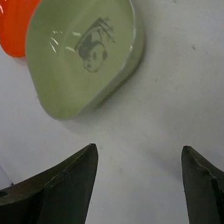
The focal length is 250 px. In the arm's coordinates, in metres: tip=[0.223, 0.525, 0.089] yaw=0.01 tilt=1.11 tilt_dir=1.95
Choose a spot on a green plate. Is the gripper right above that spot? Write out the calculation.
Green plate: at (83, 40)
Spot straight below the gripper: (188, 152)
Offset right in the image ≈ -0.125 m
Offset up in the image ≈ 0.124 m
Image right, in the arm's axes = (cos(yaw), sin(yaw)) = (cos(0.01), sin(0.01)) = (1.000, 0.010)
Image up, in the arm's axes = (-sin(yaw), cos(yaw)) = (-0.010, 1.000)
Move = offset right × image right + offset up × image up = -0.125 × (1.000, 0.010) + 0.124 × (-0.010, 1.000) = (-0.126, 0.123) m
Goal = tip + move = (0.223, 0.525) + (-0.126, 0.123) = (0.097, 0.648) m
Distance to move = √((-0.126)² + 0.123²) = 0.176 m
Lined up (within 0.02 m)? 0.176 ≥ 0.02, so no
